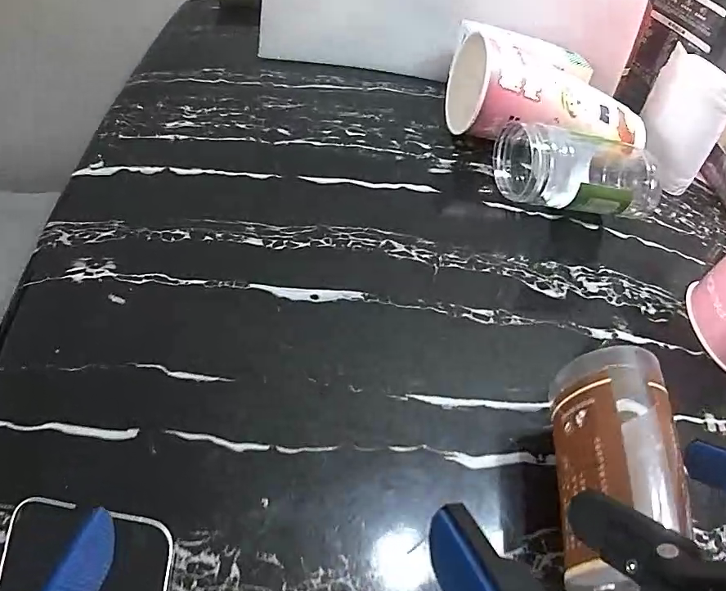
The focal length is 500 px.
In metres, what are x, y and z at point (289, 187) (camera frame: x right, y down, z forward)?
(-0.045, -0.070, 0.318)

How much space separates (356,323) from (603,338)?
157 mm

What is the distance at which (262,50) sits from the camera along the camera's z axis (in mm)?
430

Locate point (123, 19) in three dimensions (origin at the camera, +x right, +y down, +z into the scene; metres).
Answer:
(-0.306, -0.397, 0.564)

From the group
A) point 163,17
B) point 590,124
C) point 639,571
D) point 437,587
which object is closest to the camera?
point 639,571

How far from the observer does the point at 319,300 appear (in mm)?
264

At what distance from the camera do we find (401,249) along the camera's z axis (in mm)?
298

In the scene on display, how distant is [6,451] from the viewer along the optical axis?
0.18 m

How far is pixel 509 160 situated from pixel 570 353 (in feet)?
0.47

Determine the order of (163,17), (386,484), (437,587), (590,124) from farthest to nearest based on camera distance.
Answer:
(163,17)
(590,124)
(386,484)
(437,587)

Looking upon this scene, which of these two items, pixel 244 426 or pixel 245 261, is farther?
pixel 245 261

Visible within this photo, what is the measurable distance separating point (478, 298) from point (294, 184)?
0.445ft

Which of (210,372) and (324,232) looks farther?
(324,232)

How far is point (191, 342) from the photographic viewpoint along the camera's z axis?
23.3 cm

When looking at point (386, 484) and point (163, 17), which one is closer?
point (386, 484)

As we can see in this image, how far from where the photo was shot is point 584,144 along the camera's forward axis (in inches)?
12.71

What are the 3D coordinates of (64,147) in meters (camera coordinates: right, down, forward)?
(-0.479, -0.265, 0.708)

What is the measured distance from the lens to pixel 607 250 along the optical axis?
34.4 centimetres

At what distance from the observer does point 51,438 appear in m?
0.19

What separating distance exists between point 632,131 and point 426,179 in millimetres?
198

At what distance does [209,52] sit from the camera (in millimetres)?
437

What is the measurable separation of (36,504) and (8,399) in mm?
62

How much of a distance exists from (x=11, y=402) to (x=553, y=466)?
0.27m
